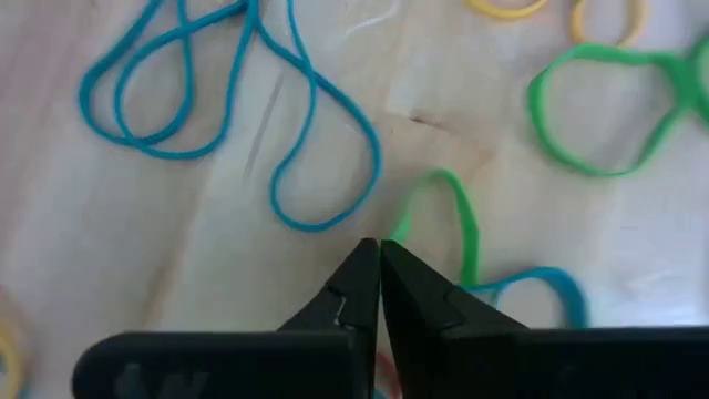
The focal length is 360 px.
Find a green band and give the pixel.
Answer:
(454, 205)

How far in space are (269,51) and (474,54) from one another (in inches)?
2.80

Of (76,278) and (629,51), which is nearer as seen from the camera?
(76,278)

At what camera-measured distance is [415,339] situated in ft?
0.243

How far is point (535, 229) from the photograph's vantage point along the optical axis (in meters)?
0.122

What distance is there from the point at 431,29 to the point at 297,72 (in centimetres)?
5.0

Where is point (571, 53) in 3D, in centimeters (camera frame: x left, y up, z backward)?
(-8.2, 5.4, -13.4)

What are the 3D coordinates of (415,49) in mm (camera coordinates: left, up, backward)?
(-22, 51, -124)

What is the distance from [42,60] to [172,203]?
5.7 cm

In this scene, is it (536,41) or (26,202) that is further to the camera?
(536,41)

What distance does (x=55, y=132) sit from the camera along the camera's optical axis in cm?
10.3

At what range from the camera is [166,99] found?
0.109 m

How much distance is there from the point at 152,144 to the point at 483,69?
0.367 ft

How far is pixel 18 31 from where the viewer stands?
0.344ft

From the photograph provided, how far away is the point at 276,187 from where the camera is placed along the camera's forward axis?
110mm

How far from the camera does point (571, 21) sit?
0.136 m

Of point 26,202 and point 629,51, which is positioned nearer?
point 26,202

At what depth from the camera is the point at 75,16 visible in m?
0.108
